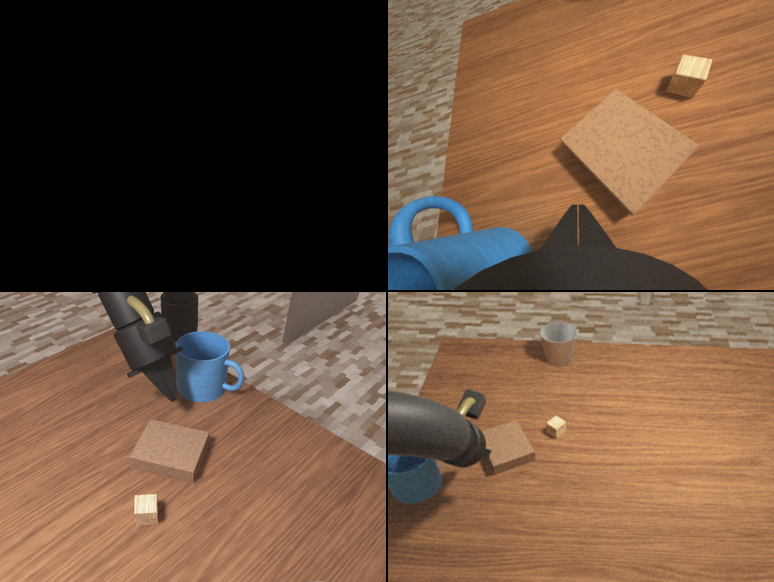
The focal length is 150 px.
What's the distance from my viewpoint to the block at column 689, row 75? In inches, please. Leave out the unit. 6.2
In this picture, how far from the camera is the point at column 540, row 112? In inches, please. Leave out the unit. 8.3
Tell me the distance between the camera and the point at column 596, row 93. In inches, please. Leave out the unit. 8.1
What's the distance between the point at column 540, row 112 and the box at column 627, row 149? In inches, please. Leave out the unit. 5.1
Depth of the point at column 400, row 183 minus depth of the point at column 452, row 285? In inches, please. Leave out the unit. 37.7
